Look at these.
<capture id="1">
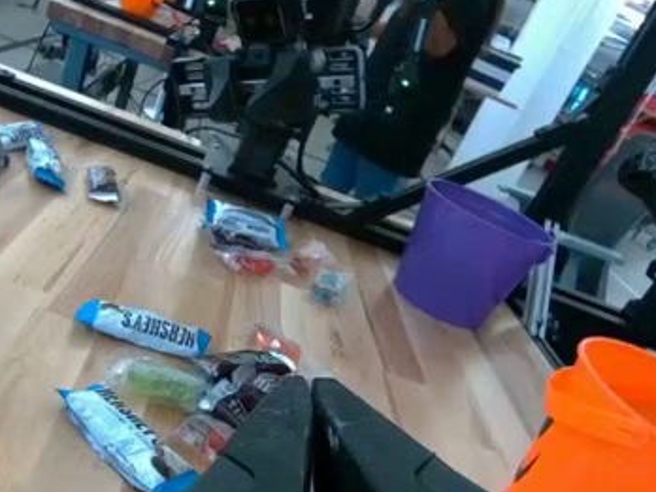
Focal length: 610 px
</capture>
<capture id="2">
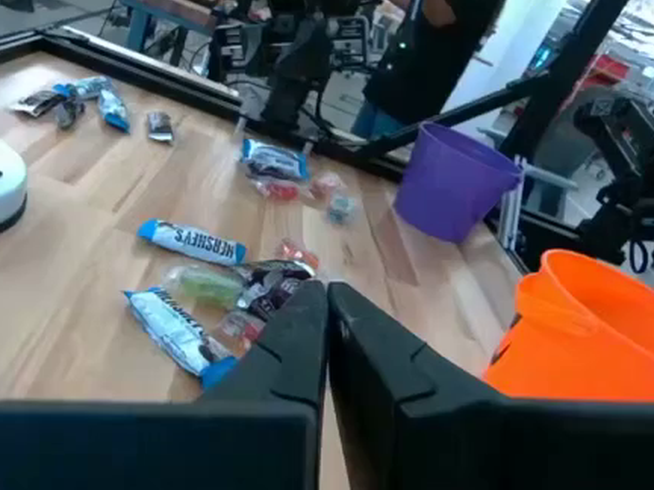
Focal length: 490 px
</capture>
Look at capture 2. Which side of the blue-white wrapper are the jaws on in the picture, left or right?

right

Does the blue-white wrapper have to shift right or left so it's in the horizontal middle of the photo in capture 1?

right

